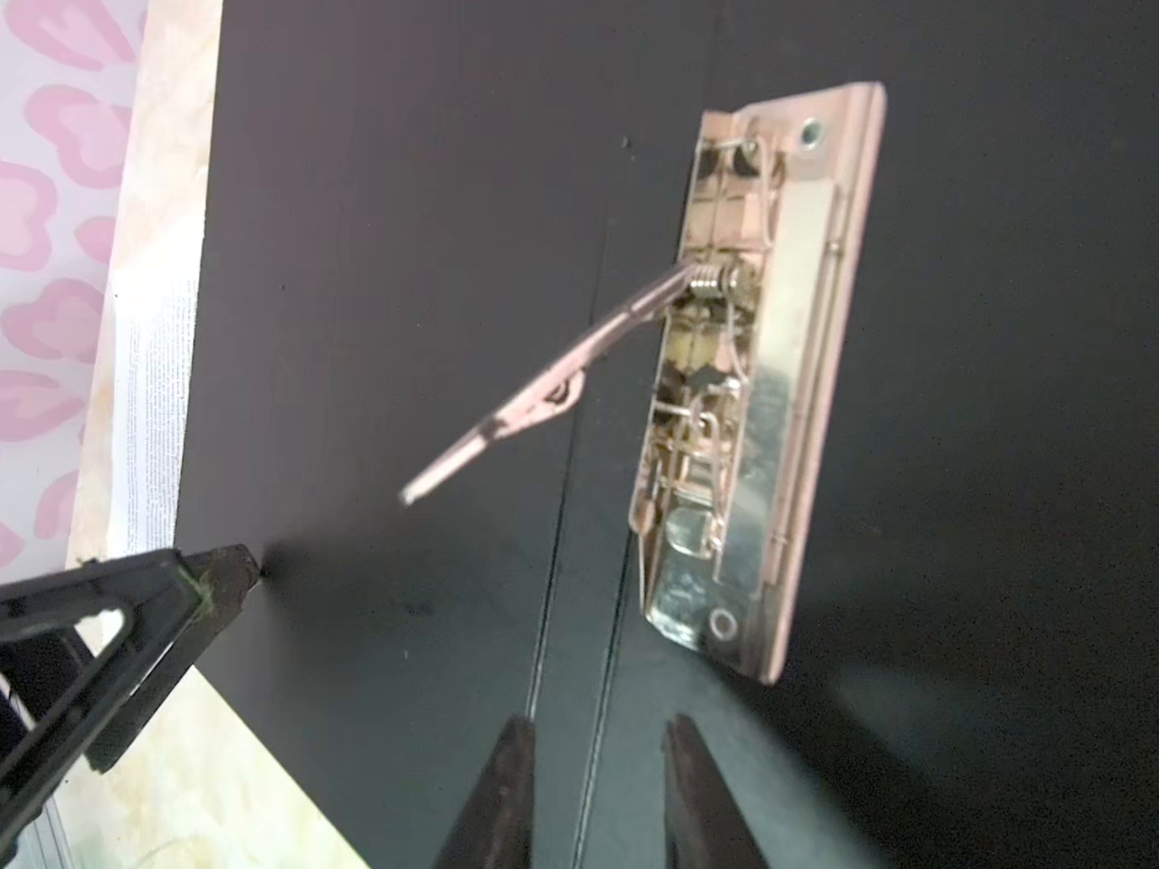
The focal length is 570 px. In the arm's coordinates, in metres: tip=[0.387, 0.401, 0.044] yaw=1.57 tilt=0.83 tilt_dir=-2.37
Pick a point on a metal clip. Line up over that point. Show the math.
Metal clip: at (753, 295)
Spot straight below the gripper: (667, 698)
Offset right in the picture ≈ 0.022 m
Offset up in the picture ≈ 0.074 m
Picture right, in the arm's axes = (cos(yaw), sin(yaw)) = (cos(1.57), sin(1.57)) = (0.001, 1.000)
Picture up, in the arm's axes = (-sin(yaw), cos(yaw)) = (-1.000, 0.001)
Move = offset right × picture right + offset up × picture up = 0.022 × (0.001, 1.000) + 0.074 × (-1.000, 0.001) = (-0.074, 0.022) m
New position = tip + move = (0.387, 0.401) + (-0.074, 0.022) = (0.313, 0.423) m
Distance to move = √((-0.074)² + 0.022²) = 0.077 m
Lined up before moving (within 0.02 m)? 0.077 ≥ 0.02, so no
